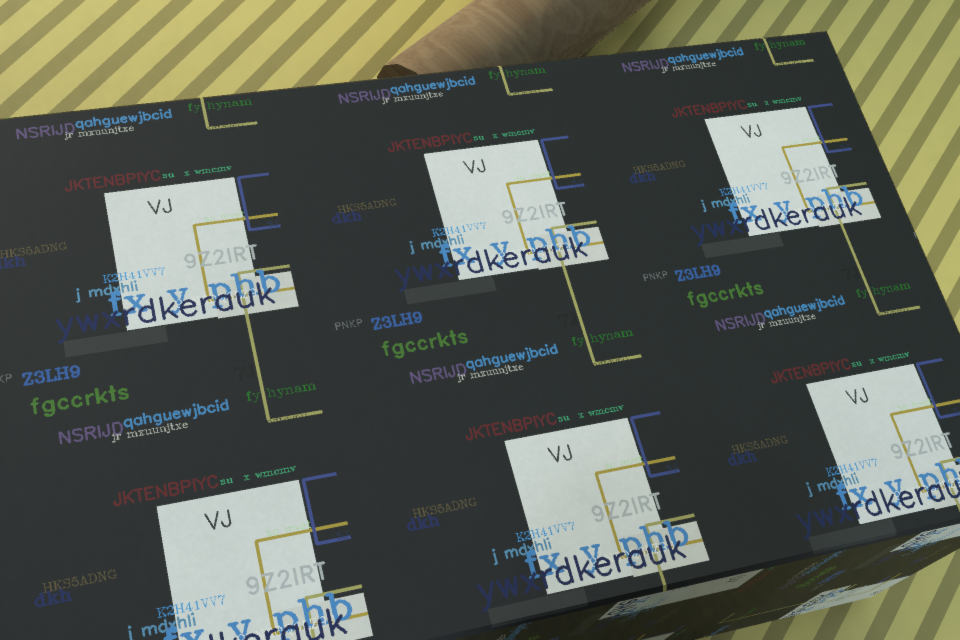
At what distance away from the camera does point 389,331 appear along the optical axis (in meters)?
0.207

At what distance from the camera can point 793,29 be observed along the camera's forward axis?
335 mm

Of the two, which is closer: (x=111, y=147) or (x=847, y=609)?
(x=111, y=147)

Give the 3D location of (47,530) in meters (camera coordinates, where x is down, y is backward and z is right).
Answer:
(0.030, -0.184, -0.061)

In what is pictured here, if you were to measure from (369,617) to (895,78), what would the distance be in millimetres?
217

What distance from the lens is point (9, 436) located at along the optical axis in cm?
18.9

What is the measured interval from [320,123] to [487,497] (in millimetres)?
71

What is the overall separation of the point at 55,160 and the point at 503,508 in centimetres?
9.0

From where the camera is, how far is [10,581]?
0.180m

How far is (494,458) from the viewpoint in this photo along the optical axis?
0.201 metres

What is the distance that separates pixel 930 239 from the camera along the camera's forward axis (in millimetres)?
314

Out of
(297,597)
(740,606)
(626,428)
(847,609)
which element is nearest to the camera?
(297,597)

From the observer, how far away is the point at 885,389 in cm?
22.0

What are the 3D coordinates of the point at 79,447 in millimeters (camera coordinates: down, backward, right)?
(19, -190, -58)

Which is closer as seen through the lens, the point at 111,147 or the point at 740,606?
the point at 111,147

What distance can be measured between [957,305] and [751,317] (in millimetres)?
108

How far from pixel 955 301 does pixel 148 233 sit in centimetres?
19.2

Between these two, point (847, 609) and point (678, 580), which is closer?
point (678, 580)

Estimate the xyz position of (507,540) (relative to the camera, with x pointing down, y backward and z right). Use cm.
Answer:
(3.3, -19.6, 0.4)

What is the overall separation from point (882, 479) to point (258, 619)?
102mm

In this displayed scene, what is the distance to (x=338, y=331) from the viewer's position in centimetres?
20.6

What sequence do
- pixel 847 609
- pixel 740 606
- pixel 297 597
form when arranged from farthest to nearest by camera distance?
1. pixel 847 609
2. pixel 740 606
3. pixel 297 597

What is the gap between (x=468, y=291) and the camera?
0.213 meters
